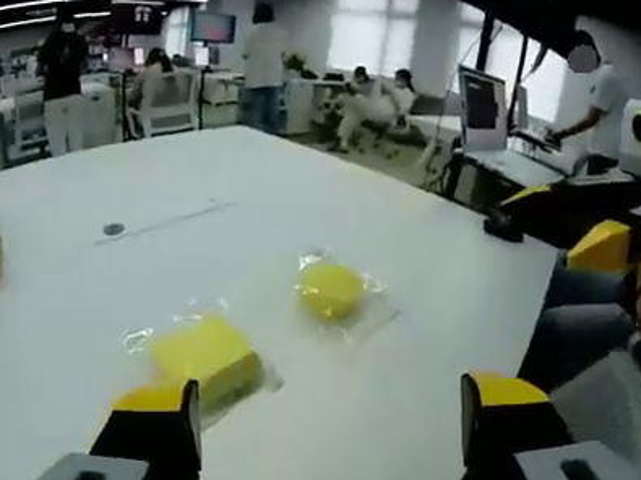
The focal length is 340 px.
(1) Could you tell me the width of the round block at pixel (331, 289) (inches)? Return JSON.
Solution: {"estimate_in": 3.2}
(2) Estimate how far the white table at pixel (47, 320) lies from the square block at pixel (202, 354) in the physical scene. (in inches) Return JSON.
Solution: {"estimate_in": 9.1}
